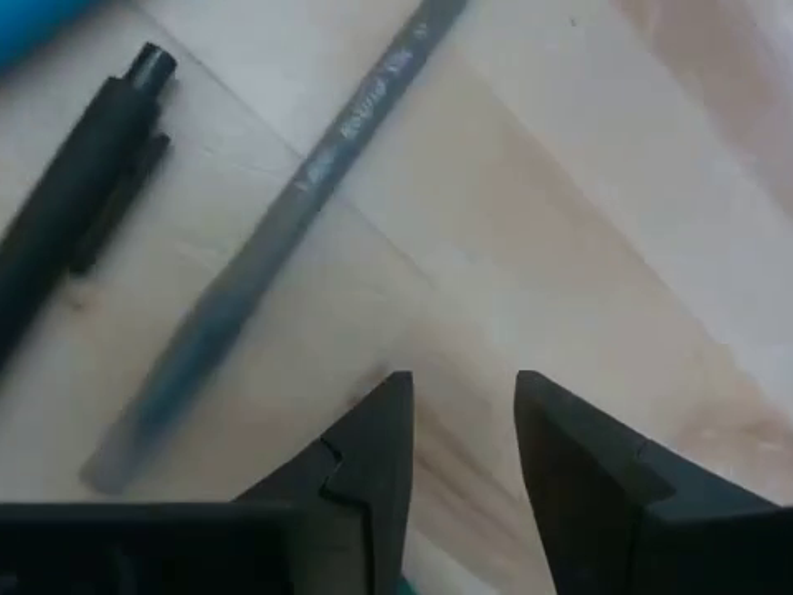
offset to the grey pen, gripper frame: 38 mm to the left, 27 mm up and 10 mm forward
